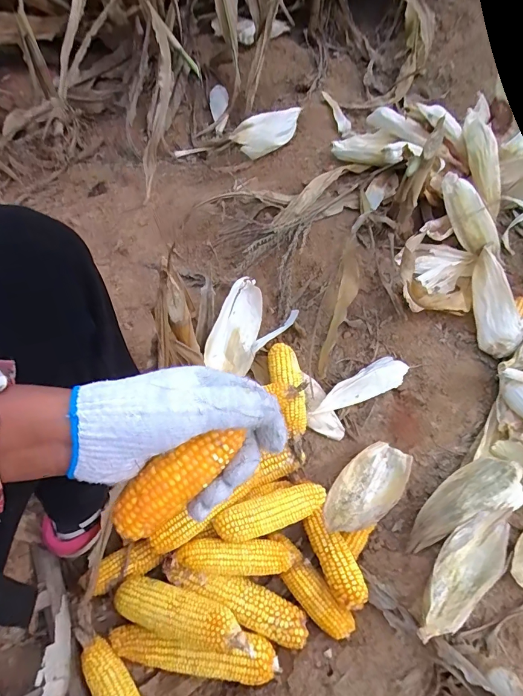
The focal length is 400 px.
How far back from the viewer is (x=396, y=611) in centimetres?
50.8

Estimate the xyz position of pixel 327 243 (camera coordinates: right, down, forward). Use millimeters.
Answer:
(129, -205, 778)

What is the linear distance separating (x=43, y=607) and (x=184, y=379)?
509 mm

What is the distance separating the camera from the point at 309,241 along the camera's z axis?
30.15 inches

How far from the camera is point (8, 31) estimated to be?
2.894 feet

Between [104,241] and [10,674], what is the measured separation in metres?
0.716

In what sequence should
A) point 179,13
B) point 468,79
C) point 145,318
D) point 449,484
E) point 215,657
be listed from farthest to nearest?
point 468,79 → point 179,13 → point 145,318 → point 449,484 → point 215,657

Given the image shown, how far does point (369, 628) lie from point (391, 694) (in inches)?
2.70

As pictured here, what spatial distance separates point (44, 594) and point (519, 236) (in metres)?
1.159

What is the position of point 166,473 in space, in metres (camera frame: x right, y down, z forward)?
(-0.061, 0.081, 0.255)

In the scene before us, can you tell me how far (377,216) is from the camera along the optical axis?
772 mm

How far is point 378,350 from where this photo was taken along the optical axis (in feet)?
2.456

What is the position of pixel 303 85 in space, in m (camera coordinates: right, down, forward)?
(0.111, -0.694, 1.046)

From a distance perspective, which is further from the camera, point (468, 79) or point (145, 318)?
point (468, 79)

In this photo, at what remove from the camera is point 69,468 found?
0.799 feet

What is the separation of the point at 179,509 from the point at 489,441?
608 mm

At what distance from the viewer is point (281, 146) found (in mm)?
960

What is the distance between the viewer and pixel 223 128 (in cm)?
102.6

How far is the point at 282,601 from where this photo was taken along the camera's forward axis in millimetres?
543

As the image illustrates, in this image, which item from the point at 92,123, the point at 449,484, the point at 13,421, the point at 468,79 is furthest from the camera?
the point at 468,79

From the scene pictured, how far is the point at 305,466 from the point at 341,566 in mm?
165

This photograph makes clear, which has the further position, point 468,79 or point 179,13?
point 468,79

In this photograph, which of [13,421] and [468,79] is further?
[468,79]
